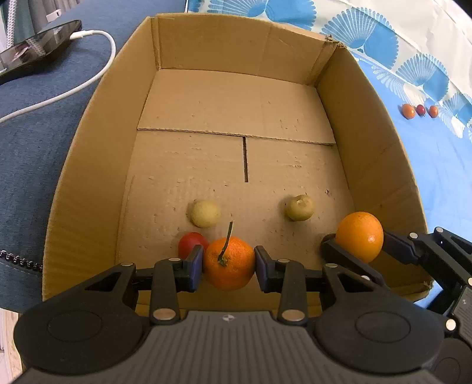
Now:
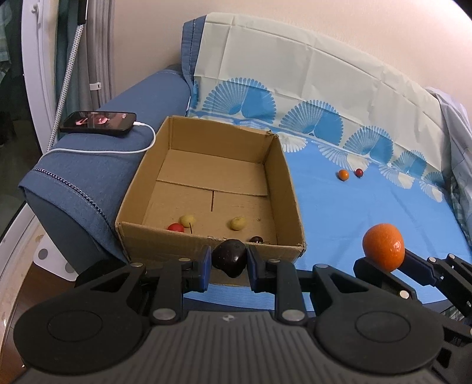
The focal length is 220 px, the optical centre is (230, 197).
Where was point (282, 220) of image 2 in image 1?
[373, 203]
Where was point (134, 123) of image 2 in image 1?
[73, 35]
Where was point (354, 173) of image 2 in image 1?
[415, 109]
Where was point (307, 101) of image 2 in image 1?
[358, 8]
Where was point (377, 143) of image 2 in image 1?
[432, 76]
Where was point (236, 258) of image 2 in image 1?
moved
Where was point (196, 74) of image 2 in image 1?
out of view
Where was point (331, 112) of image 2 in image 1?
[386, 27]
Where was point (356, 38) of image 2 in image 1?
out of view
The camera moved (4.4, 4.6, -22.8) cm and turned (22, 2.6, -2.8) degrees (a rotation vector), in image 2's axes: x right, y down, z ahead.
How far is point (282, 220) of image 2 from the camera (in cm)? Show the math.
Same point in image 1: (373, 203)
Lens distortion: too large to triangulate
Depth ~ 42.1 cm
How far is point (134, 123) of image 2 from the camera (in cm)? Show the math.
Same point in image 1: (73, 35)
Lens distortion: too large to triangulate
Depth ~ 38.6 cm
